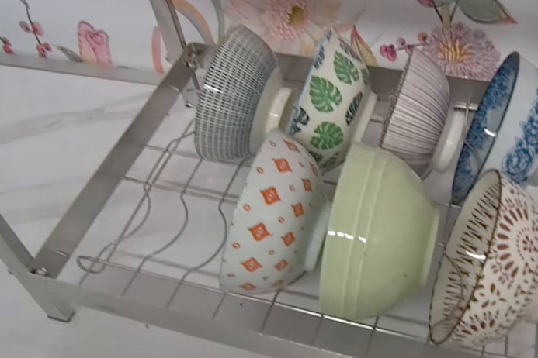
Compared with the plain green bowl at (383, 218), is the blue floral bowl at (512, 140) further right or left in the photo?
right
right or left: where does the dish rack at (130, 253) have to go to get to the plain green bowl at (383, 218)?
right
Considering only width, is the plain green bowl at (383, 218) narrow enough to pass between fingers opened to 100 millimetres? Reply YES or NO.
YES
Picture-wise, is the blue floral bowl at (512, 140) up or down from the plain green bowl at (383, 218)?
up
